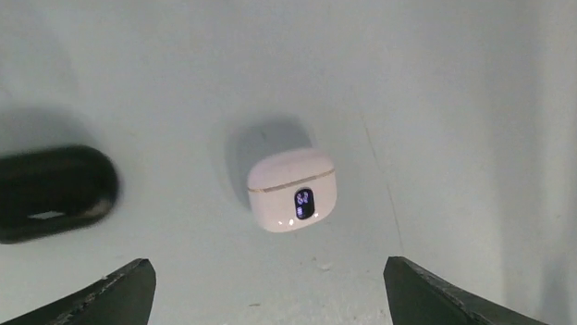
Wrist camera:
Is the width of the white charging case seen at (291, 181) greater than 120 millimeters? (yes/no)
No.
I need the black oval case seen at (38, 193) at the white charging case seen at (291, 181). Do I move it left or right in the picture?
right
